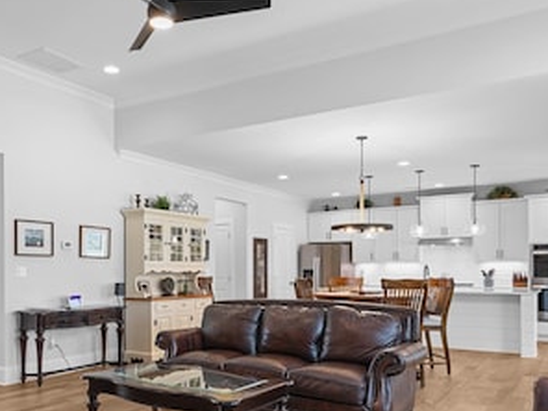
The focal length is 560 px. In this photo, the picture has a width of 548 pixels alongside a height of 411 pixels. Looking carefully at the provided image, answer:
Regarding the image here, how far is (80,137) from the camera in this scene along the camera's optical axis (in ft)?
20.7

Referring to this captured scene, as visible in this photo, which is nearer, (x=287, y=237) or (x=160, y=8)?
(x=160, y=8)

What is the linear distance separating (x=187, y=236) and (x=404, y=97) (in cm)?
366

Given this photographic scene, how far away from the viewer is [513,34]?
15.8 ft

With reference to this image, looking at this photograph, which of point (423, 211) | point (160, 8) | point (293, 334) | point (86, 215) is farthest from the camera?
point (423, 211)

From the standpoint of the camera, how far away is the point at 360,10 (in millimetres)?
4740

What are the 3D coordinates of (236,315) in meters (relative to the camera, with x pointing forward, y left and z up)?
(4.73, 0.34, -0.96)

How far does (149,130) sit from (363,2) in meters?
2.90

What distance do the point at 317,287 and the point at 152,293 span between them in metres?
4.83

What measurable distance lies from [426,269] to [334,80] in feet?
19.7

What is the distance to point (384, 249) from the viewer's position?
1098 centimetres

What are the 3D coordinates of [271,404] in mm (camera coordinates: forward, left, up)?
(3343, 21, -1238)

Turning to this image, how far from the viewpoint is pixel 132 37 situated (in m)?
5.05

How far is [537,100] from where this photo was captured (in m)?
5.47

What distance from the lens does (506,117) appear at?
19.7ft

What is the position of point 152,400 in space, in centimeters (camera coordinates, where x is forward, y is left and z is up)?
(318, 73, -118)

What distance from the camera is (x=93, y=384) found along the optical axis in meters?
3.43

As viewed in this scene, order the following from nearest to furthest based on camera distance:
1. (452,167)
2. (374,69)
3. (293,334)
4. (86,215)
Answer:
(293,334) → (374,69) → (86,215) → (452,167)

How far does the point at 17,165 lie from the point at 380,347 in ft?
13.0

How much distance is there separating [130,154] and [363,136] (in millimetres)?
2833

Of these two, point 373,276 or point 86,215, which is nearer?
point 86,215

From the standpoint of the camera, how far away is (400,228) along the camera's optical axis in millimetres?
10837
